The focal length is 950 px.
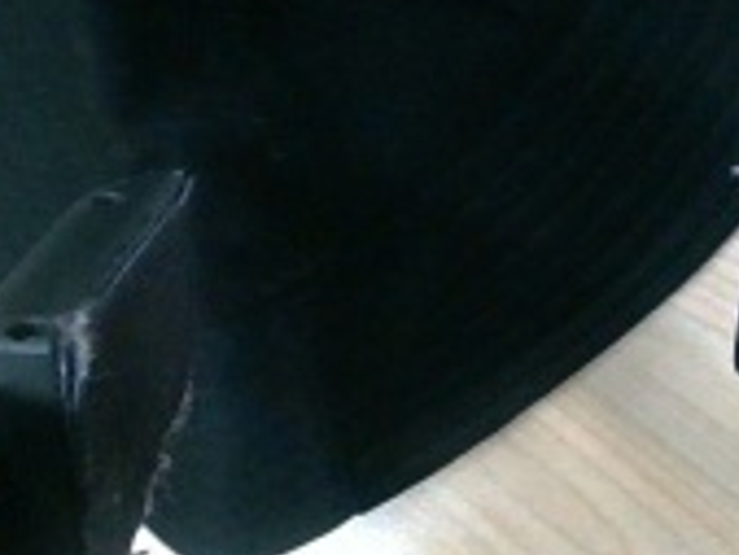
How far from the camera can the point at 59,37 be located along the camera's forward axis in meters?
0.21

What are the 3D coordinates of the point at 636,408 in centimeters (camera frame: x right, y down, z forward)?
(5.5, 2.7, 20.0)

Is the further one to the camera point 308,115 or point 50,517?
point 308,115

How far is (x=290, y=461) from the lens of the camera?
0.646 feet

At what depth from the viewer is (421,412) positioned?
19.8 centimetres

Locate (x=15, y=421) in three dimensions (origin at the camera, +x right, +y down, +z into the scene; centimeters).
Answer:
(-2.6, 1.1, 7.2)

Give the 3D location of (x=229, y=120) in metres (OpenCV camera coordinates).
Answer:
(-0.029, -0.033, 0.198)

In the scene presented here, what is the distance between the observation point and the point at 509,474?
0.20m

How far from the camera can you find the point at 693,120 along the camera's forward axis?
194 mm

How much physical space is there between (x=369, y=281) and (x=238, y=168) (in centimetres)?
3.6

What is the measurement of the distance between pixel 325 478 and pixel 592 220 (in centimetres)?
7.6

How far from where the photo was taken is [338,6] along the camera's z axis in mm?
197

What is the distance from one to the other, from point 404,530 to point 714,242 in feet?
0.29

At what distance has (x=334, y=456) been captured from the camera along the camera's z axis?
0.648ft

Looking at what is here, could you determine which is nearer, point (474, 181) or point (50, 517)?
point (50, 517)

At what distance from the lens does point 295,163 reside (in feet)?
0.64

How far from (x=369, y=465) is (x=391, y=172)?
6.0cm

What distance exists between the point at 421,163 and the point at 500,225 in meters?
0.02

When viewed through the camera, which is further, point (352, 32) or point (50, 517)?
point (352, 32)

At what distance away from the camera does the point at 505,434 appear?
0.20m
